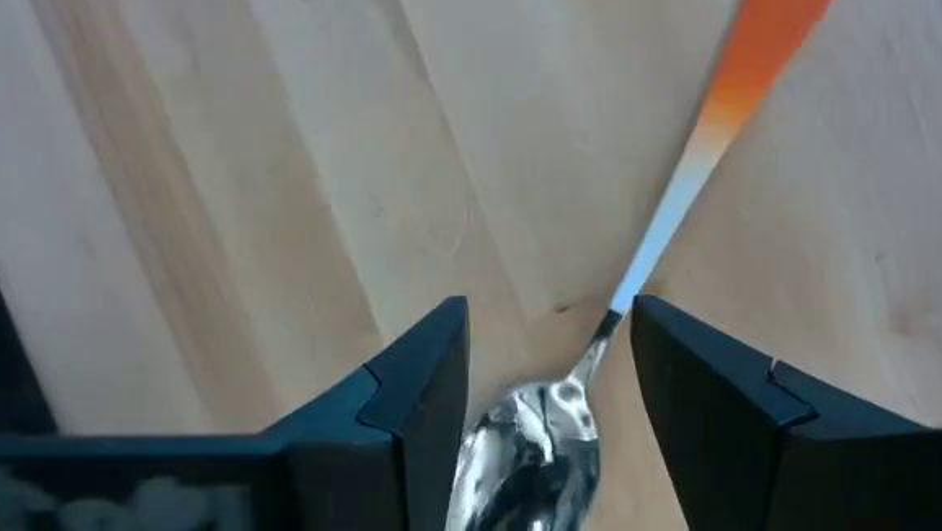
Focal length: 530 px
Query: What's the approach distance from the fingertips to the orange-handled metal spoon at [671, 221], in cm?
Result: 4.2
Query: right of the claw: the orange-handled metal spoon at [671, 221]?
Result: Yes.
